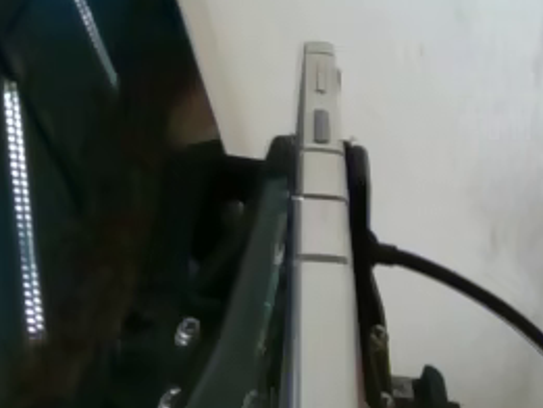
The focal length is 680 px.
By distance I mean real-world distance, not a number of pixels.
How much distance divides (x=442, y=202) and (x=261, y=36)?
0.211 m

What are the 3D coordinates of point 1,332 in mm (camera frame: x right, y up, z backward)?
(-306, -145, -794)

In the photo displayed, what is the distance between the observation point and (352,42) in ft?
1.473

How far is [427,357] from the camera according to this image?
71.7 centimetres

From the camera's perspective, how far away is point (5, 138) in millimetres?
582

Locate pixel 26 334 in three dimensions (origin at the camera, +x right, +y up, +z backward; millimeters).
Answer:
(-278, -148, -795)

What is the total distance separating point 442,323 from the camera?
2.217 ft

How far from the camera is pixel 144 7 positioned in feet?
1.545

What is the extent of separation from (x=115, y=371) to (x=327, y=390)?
0.403 feet

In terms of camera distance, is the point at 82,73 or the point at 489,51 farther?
the point at 82,73

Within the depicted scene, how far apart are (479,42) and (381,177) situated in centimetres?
13.7

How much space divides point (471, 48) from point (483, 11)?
0.029m

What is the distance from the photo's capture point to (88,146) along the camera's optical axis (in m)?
0.577

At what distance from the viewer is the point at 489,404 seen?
2.587ft

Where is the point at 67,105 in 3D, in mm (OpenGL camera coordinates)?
(-161, 79, -546)

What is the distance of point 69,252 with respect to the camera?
2.241 feet

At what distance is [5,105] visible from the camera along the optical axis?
0.556 meters

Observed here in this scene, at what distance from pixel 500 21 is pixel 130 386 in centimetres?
35.6

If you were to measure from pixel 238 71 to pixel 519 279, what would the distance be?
33.9 centimetres
